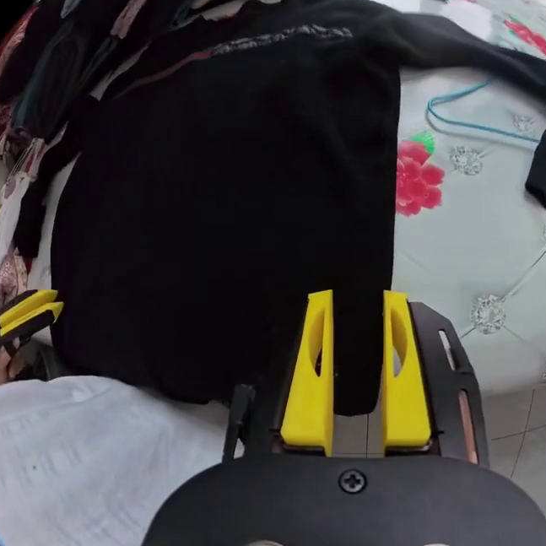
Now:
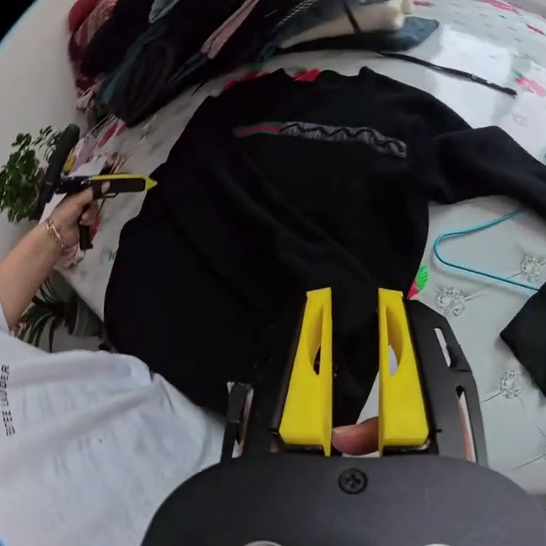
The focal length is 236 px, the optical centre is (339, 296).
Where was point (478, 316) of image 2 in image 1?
[500, 169]
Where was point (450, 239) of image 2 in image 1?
[440, 103]
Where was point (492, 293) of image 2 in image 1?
[501, 149]
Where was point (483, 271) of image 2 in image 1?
[483, 128]
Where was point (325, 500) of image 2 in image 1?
on the gripper
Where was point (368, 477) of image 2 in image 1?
on the gripper
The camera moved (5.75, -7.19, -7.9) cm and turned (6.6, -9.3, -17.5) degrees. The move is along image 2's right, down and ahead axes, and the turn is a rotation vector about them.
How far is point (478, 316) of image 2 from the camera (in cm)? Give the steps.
In image 1: (500, 169)
Lens distortion: too large to triangulate
Depth by eye: about 24.9 cm
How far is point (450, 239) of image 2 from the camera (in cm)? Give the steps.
In image 1: (440, 103)
Lens distortion: too large to triangulate
Depth by eye: about 26.9 cm
